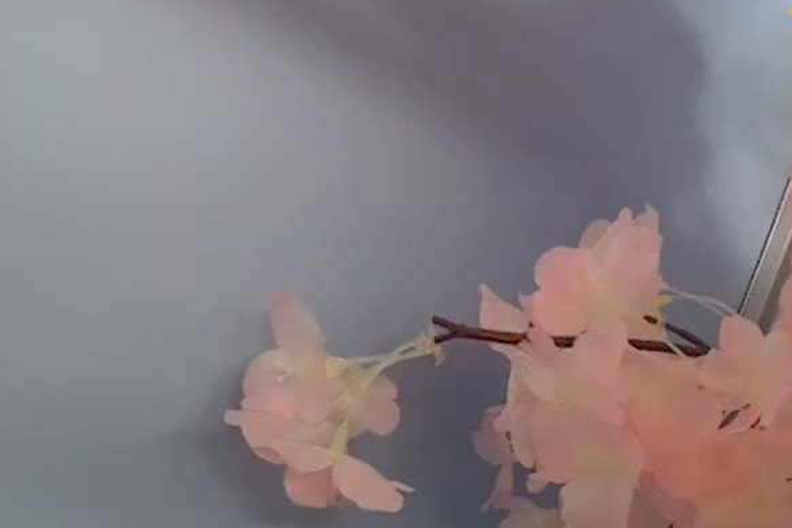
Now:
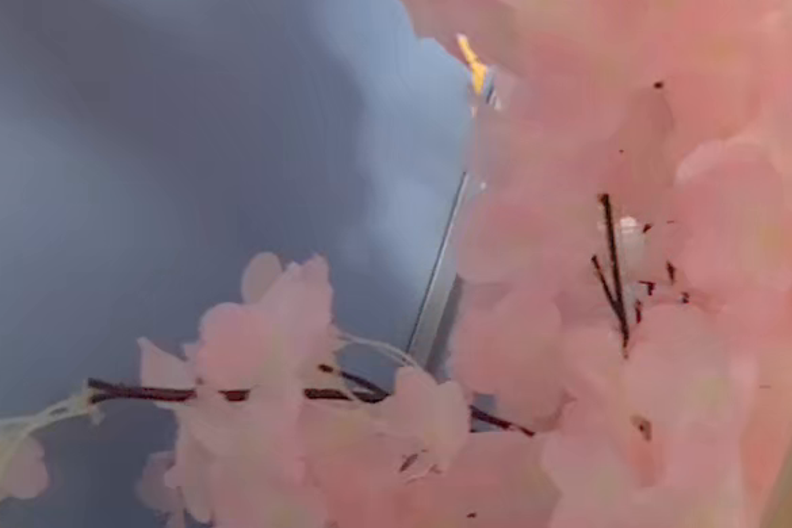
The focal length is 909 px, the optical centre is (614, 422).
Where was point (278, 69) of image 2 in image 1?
[620, 33]
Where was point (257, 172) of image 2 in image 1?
[596, 137]
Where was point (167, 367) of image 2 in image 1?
[503, 313]
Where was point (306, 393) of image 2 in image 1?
[631, 342]
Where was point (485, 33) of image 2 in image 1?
out of view
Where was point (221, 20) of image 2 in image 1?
out of view
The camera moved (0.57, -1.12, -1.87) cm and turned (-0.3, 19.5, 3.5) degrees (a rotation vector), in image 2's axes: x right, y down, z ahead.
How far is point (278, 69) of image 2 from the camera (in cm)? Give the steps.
In image 1: (620, 33)
Lens distortion: small, but non-square pixels can throw off triangulation
Estimated depth ≈ 33.6 cm
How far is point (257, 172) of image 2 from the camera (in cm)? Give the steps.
In image 1: (596, 137)
Lens distortion: small, but non-square pixels can throw off triangulation
Estimated depth ≈ 34.4 cm
